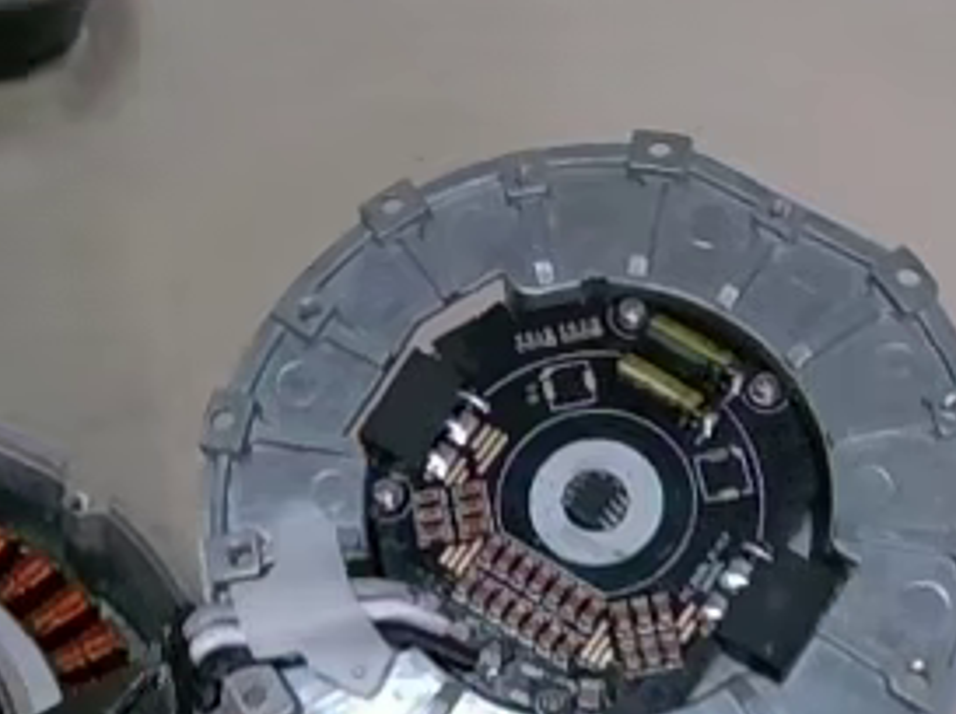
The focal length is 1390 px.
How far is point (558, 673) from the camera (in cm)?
15.3
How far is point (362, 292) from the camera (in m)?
0.17
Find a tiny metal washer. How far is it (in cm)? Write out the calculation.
Pixel: (604, 400)
Edge pixels: (254, 344), (951, 703)
Size in pixels = √((951 − 254)² + (703 − 344)²) = 784 px
Physical size ≈ 8.9 cm
Depth = focal length × physical size ÷ size in pixels = 1390 × 8.9 ÷ 784 = 15.8 cm
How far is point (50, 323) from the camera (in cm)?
21.5
